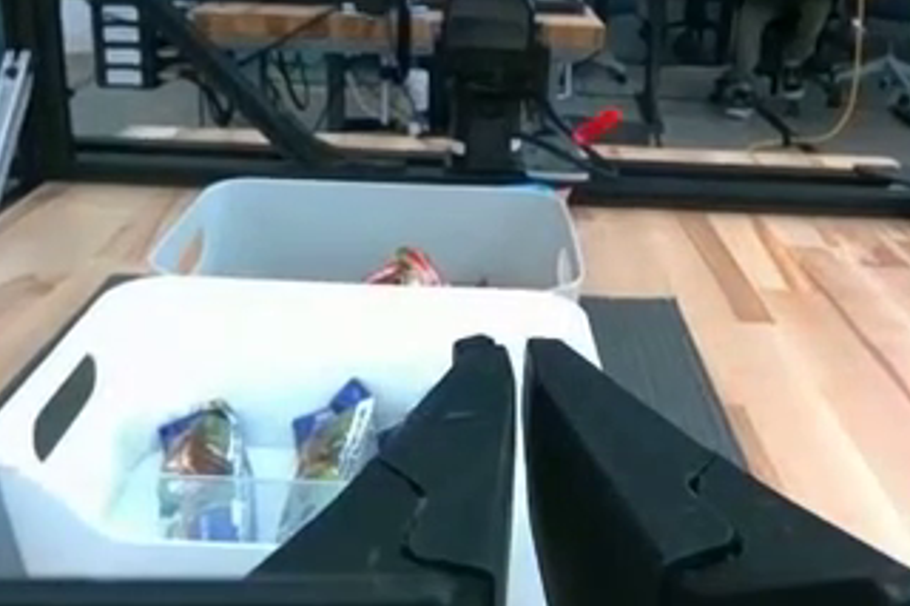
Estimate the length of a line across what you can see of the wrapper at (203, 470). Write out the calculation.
Real size ~ 3.4 cm
Edge pixels: (163, 470), (248, 470)
Size in pixels = 248 - 163 = 85 px
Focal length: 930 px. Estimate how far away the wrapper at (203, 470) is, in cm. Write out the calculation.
Depth = focal length * real size / size in pixels = 930 * 3.4 / 85 = 37.2 cm
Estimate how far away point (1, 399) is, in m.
0.447
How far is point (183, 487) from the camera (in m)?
0.347
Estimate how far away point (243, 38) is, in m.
1.692
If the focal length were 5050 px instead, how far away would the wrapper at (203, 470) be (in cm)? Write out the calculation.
Depth = focal length * real size / size in pixels = 5050 * 3.4 / 85 = 202.0 cm
